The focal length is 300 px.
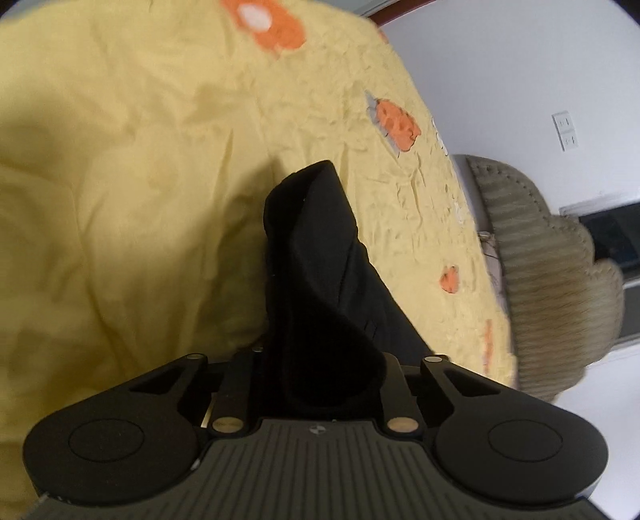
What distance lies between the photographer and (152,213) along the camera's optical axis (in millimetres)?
121

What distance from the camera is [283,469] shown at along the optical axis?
48 millimetres

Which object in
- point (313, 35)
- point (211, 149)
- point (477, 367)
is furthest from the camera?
point (477, 367)

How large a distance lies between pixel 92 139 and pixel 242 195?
9.0 centimetres

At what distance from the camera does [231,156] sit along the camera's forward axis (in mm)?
160

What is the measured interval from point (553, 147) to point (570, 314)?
37.36 inches

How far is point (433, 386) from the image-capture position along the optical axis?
0.078 meters

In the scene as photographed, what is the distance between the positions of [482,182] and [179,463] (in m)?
1.470

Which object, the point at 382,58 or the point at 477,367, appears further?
the point at 477,367

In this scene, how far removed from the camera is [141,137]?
0.118 m

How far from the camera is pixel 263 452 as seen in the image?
0.053 metres

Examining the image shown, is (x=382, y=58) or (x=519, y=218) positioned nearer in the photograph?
(x=382, y=58)

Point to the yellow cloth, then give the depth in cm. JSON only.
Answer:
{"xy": [140, 180], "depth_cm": 11.7}

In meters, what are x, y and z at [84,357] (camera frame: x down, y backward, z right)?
(0.035, -0.087, -0.091)

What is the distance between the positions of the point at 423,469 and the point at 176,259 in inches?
4.97

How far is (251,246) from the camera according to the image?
163 mm

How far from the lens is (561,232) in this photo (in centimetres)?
108.9

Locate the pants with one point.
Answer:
(320,256)

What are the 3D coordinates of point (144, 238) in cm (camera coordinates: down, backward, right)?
(-1.3, -11.7, -7.6)
